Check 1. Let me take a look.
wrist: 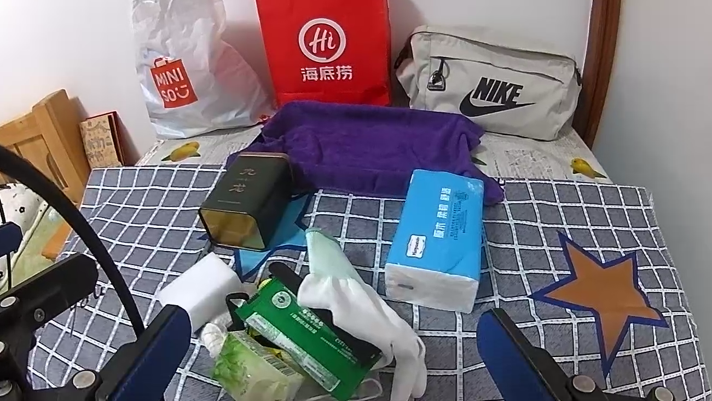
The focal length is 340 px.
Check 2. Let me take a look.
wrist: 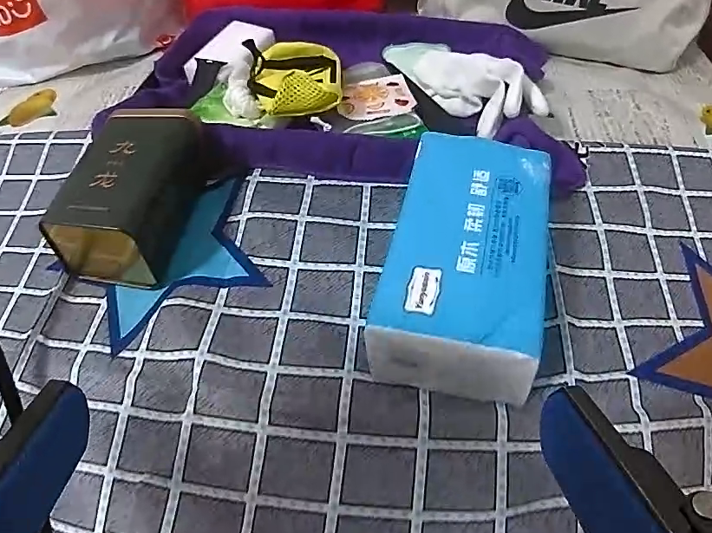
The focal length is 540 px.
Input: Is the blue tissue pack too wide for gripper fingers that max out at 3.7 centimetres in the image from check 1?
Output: yes
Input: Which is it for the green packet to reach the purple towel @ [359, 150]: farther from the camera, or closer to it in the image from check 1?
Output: farther
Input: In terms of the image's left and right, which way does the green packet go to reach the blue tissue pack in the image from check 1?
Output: right
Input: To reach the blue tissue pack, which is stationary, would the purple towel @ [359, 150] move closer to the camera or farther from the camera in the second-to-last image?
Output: closer
